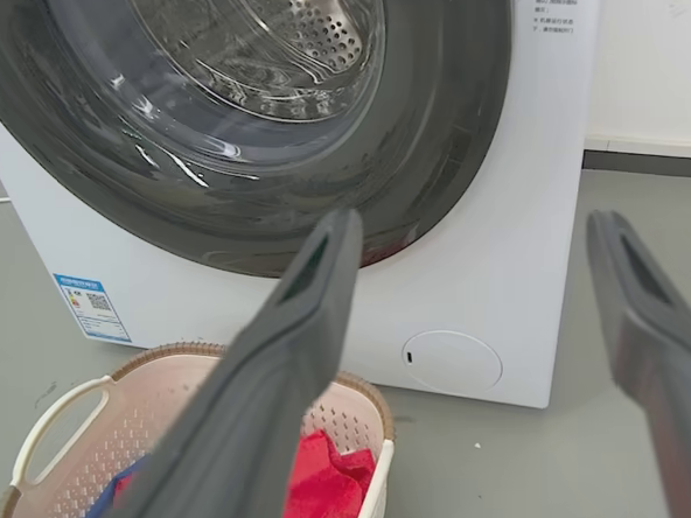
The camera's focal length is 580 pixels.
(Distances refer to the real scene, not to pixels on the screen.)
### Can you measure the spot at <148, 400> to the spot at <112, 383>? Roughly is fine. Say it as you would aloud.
Five centimetres.

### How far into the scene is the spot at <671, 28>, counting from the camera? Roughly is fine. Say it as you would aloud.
Eighty-five centimetres.

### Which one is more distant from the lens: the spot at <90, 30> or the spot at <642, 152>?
The spot at <642, 152>.

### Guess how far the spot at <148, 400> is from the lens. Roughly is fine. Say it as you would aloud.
Sixty-six centimetres.

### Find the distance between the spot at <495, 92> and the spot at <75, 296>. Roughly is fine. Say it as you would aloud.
Sixty-two centimetres.

